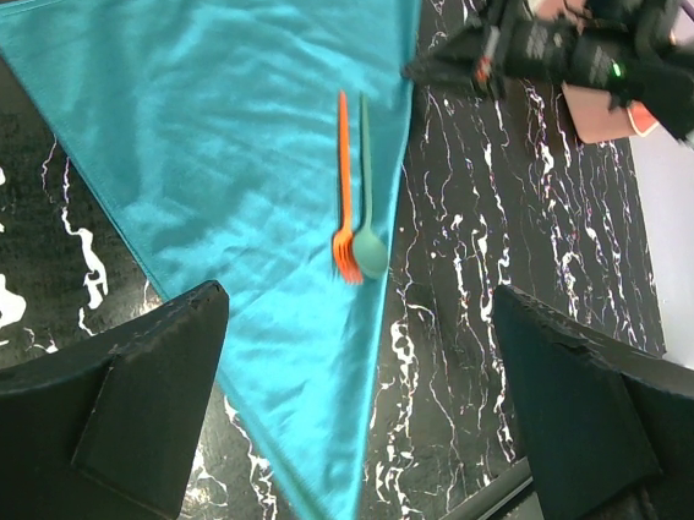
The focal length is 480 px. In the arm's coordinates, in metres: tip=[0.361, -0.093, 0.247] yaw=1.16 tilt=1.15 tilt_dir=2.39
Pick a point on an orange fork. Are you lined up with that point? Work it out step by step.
Orange fork: at (344, 237)
Spot straight below the gripper: (165, 303)
Gap right in the image ≈ 0.149 m
Gap up in the image ≈ 0.062 m
Image right, in the arm's axes = (cos(yaw), sin(yaw)) = (cos(1.16), sin(1.16)) = (0.399, 0.917)
Image up, in the arm's axes = (-sin(yaw), cos(yaw)) = (-0.917, 0.399)
Move = gap right · image right + gap up · image up = 0.149 · (0.399, 0.917) + 0.062 · (-0.917, 0.399) = (0.003, 0.161) m
Target = tip + move = (0.361, -0.093) + (0.003, 0.161) = (0.364, 0.068) m
Distance to move = √(0.003² + 0.161²) = 0.161 m
Lined up (within 0.02 m)? 0.161 ≥ 0.02, so no
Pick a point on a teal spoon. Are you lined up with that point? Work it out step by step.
Teal spoon: at (371, 253)
Spot straight below the gripper: (165, 303)
Gap right in the image ≈ 0.178 m
Gap up in the image ≈ 0.050 m
Image right, in the arm's axes = (cos(yaw), sin(yaw)) = (cos(1.16), sin(1.16)) = (0.399, 0.917)
Image up, in the arm's axes = (-sin(yaw), cos(yaw)) = (-0.917, 0.399)
Move = gap right · image right + gap up · image up = 0.178 · (0.399, 0.917) + 0.050 · (-0.917, 0.399) = (0.025, 0.183) m
Target = tip + move = (0.361, -0.093) + (0.025, 0.183) = (0.386, 0.090) m
Distance to move = √(0.025² + 0.183²) = 0.185 m
Lined up (within 0.02 m)? 0.185 ≥ 0.02, so no
